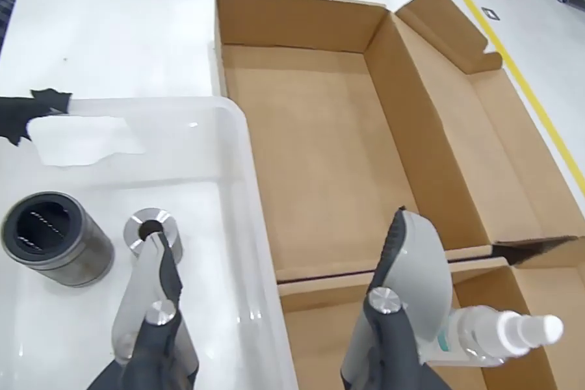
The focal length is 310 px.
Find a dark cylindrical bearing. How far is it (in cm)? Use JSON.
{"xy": [50, 234], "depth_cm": 22.8}
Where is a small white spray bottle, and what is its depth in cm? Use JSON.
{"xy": [477, 336], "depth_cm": 19.4}
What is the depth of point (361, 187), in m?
0.34
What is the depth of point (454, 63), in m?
0.46
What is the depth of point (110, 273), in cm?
26.3
